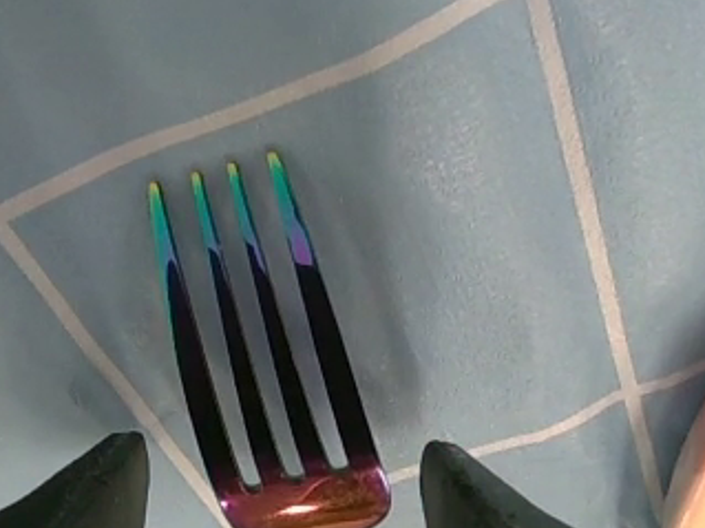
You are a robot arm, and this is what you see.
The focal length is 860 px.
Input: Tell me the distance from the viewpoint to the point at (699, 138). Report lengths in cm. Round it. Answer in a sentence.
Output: Measured from the camera, the point at (699, 138) is 13 cm away.
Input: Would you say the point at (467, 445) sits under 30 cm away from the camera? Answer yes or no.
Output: yes
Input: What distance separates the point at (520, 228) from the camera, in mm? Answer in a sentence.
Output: Relative to the camera, the point at (520, 228) sits at a depth of 138 mm.
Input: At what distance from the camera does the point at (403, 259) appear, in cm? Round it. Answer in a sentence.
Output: Looking through the camera, the point at (403, 259) is about 14 cm away.
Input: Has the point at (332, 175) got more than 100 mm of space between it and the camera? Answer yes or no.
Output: yes
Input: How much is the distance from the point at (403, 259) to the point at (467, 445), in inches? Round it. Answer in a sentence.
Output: A straight line from the point at (403, 259) to the point at (467, 445) would be 2 in long.
